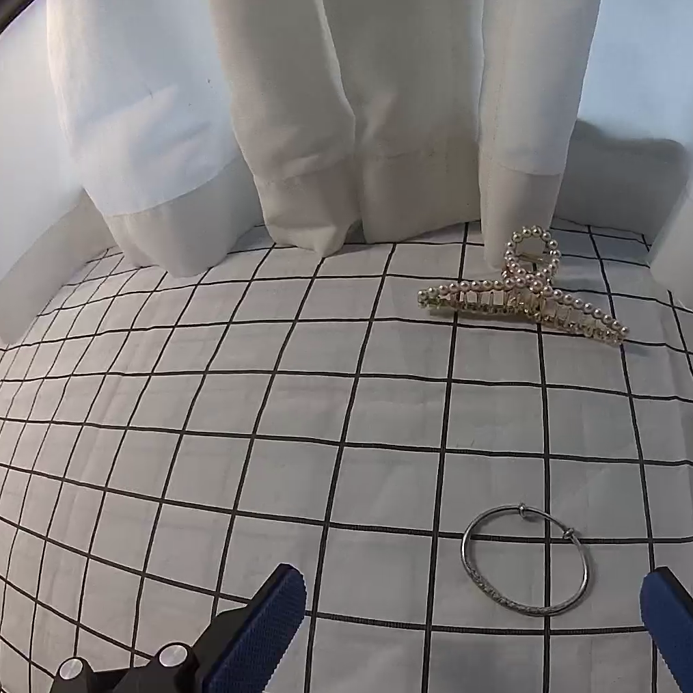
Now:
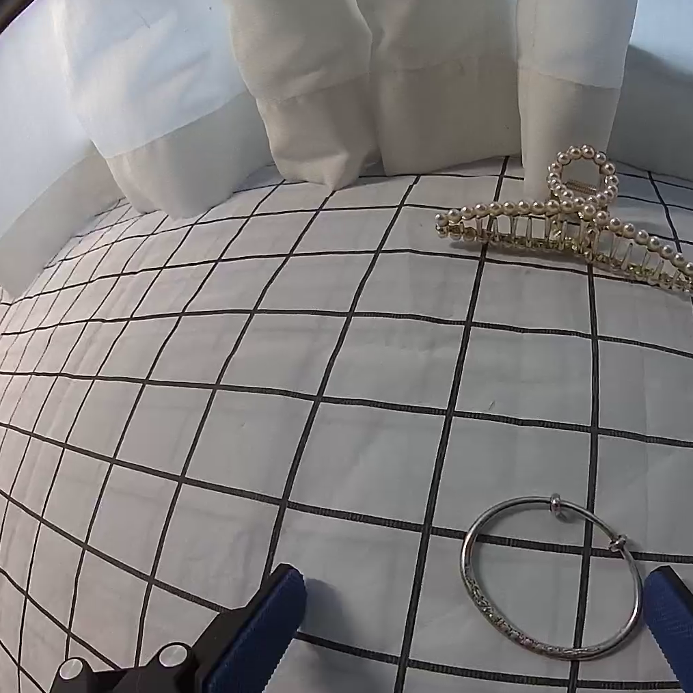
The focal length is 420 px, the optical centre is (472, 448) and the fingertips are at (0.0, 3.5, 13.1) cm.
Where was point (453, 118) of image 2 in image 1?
[424, 195]
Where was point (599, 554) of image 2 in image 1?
[555, 542]
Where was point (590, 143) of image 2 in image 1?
[539, 223]
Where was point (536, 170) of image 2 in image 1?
[494, 241]
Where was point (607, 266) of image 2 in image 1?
[552, 324]
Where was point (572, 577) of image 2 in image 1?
[538, 558]
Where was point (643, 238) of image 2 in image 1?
[579, 305]
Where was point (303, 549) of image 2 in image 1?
[345, 555]
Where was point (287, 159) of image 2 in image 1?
[279, 226]
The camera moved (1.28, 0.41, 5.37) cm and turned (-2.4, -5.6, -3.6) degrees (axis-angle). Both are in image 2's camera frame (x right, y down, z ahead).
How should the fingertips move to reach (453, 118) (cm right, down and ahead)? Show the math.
Same point in image 1: (424, 195)
Lens distortion: too large to triangulate
Depth ≈ 17.5 cm
Right of the camera ≈ -1.0 cm
Down from the camera ≈ -17.8 cm
From the fingertips = (right, down, depth) - fingertips = (-1.0, -17.8, 17.5) - (0.0, 3.5, 13.1) = (-1.0, -21.3, 4.4) cm
Between the fingers? no
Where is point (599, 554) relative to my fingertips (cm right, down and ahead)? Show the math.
Same point in image 1: (555, 542)
Lens distortion: too large to triangulate
Depth ≈ 11.6 cm
Right of the camera ≈ 3.7 cm
Down from the camera ≈ 3.1 cm
From the fingertips = (right, down, depth) - fingertips = (3.7, 3.1, 11.6) - (0.0, 3.5, 13.1) = (3.7, -0.4, -1.5) cm
Between the fingers? maybe
